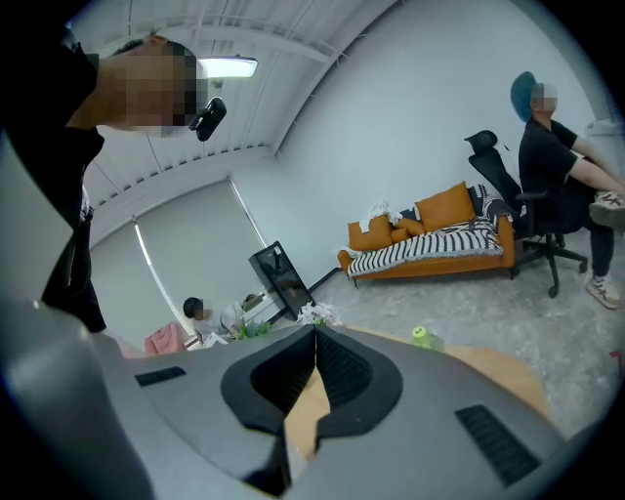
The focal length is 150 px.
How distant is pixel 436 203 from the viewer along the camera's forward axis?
1.156 m

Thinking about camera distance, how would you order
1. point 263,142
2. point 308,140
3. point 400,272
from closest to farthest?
point 400,272, point 308,140, point 263,142

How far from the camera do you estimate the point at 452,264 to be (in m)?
0.859

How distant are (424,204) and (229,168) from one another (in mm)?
2858

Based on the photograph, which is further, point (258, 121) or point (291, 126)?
point (291, 126)

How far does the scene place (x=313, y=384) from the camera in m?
0.445

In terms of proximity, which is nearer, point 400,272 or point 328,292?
point 400,272

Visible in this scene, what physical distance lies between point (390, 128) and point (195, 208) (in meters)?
2.821

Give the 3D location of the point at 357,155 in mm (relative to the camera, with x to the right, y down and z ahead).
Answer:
(530, -1199, 1621)

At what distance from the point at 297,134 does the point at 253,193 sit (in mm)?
1234

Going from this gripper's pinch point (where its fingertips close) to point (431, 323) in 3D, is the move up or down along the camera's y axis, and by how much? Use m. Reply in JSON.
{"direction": "down", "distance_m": 0.454}

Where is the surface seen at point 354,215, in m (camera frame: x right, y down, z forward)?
(0.566, -0.536, 2.101)

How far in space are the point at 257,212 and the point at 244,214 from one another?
24.4 centimetres

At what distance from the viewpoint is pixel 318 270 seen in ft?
8.847

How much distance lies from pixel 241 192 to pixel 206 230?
2.697ft

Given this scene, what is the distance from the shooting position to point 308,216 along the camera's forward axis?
273.6 cm

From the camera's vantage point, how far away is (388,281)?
1632 millimetres

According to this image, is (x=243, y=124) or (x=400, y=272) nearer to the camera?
(x=400, y=272)

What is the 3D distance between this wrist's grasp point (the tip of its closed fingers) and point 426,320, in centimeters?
120.6

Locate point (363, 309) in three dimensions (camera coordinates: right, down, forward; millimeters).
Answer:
(501, 594, 1441)

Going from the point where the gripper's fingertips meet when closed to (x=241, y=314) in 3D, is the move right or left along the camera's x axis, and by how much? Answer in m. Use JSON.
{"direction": "left", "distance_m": 1.070}

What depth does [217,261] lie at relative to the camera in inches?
77.66

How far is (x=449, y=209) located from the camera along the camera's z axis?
1.042 meters

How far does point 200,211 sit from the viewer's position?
6.354 feet

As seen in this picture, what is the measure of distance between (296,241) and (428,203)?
1.985m

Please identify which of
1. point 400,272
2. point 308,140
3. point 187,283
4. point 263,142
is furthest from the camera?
point 263,142

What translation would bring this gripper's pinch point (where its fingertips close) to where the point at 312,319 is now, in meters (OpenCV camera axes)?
(-0.007, 0.240, 0.499)
